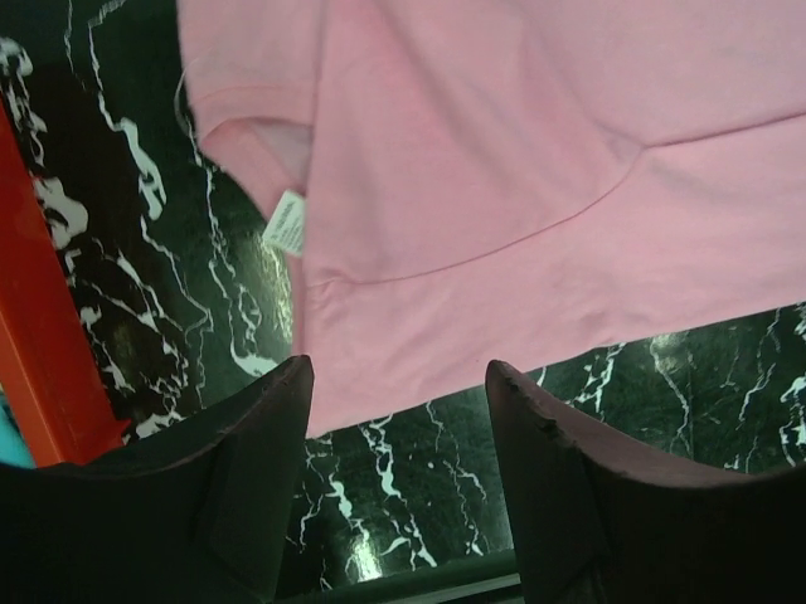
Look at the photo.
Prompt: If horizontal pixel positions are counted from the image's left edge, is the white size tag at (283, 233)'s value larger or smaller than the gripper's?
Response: smaller

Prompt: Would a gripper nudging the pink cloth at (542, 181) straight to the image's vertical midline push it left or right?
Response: left

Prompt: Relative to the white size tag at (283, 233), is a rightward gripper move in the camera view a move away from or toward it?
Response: away from

